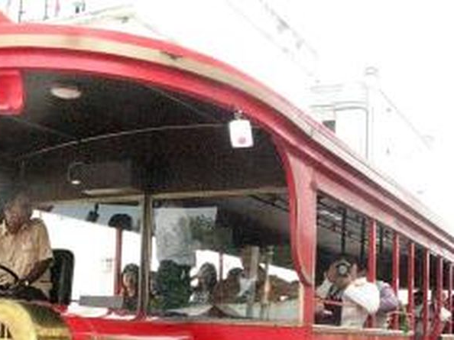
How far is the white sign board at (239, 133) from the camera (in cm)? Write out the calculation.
Edges: (241, 118), (241, 148)
Real span ≈ 14.4 cm
Apparent span = 148 - 118 = 30 px
Focal length ≈ 870 px
Distance from the camera = focal length × real span / apparent span = 870 × 14.4 / 30 = 417.6 cm
